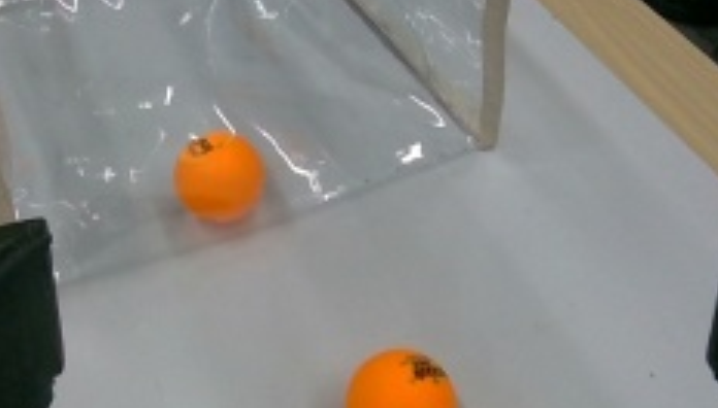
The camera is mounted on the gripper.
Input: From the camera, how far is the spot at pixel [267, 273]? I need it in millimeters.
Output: 296
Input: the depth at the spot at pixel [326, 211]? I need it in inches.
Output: 12.6
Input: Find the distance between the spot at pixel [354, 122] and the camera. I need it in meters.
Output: 0.358
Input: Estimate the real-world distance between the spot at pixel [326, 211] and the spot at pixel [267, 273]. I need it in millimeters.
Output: 44
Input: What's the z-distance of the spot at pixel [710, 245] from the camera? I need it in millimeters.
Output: 331
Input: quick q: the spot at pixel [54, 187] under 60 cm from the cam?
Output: Yes
